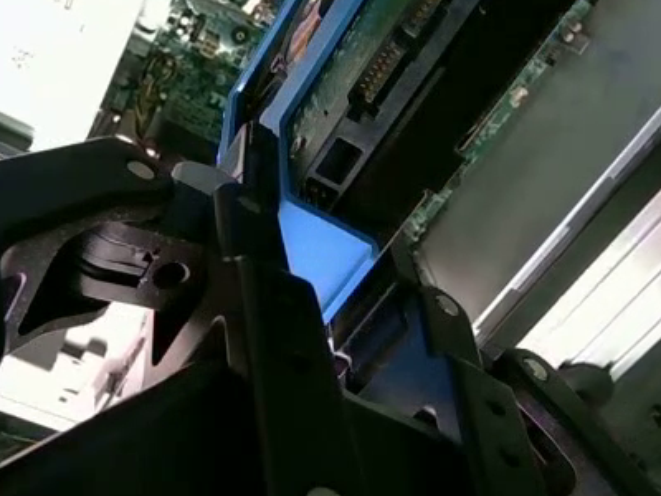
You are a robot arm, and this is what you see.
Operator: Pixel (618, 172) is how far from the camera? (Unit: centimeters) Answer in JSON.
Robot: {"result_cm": 33.4}
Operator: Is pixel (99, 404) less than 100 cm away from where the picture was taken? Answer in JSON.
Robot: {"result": true}
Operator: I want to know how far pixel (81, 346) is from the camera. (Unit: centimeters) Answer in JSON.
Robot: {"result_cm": 55.6}
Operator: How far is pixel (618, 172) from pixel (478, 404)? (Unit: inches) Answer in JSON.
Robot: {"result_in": 10.6}
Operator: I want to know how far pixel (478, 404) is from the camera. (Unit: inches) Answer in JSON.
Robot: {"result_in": 3.9}
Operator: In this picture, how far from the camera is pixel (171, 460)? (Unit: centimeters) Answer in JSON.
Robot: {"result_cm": 7.1}
